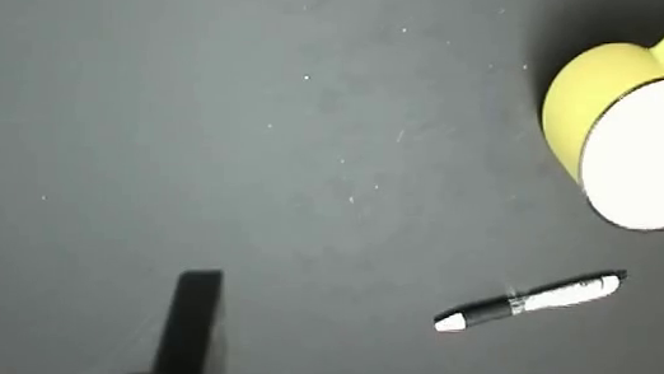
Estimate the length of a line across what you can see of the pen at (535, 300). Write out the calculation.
True span: about 13.8 cm
Edge pixels: (434, 325), (623, 279)
Span in the image = sqrt((623 - 434)^2 + (325 - 279)^2) = 195 px
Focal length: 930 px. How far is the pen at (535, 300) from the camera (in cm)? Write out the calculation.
Depth = focal length * true span / span in the image = 930 * 13.8 / 195 = 65.8 cm
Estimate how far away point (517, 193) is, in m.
0.627
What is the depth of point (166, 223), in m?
0.612
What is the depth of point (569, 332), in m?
0.682
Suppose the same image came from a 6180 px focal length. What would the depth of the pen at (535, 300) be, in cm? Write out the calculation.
Depth = focal length * true span / span in the image = 6180 * 13.8 / 195 = 437.4 cm
